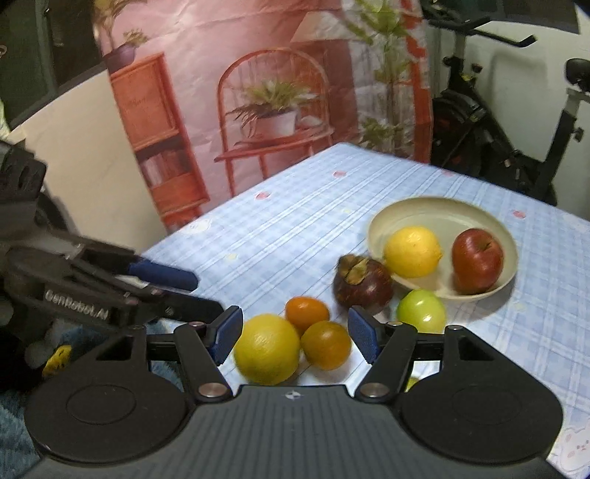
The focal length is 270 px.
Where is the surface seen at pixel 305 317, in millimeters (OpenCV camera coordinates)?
(12, 62, 223)

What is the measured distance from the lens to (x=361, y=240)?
14.12 inches

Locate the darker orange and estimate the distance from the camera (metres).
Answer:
(325, 345), 0.193 metres

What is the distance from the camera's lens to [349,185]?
19.57 inches

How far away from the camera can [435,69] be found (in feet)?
3.578

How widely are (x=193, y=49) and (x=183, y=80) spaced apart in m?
0.110

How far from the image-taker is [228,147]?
35.99 inches

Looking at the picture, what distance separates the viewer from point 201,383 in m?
0.060

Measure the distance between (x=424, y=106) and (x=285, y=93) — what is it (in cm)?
63.7

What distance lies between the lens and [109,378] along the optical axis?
0.169ft

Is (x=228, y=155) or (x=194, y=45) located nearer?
(x=194, y=45)

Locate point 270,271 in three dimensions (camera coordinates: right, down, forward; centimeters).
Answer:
(-2.5, 3.5, 33.9)

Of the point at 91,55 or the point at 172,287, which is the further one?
the point at 91,55

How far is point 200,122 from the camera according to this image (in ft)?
2.738

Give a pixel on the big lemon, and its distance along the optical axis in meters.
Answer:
(267, 348), 0.177 meters

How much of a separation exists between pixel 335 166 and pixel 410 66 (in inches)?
29.99

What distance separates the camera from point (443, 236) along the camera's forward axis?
1.072ft

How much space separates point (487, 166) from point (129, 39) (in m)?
1.449
